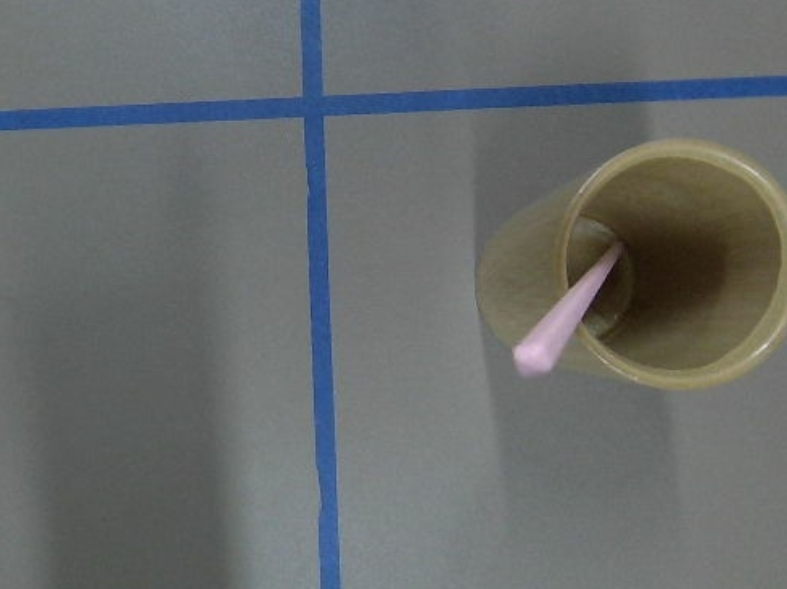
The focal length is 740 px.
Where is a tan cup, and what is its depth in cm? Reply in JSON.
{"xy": [700, 298], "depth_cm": 28.9}
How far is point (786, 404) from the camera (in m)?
0.36
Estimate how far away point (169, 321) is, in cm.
36.9
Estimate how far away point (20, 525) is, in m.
0.37
